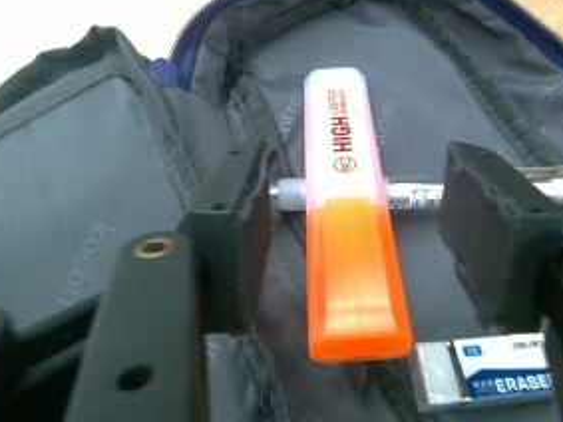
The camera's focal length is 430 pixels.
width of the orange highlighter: 23 mm
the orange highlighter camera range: 100 mm
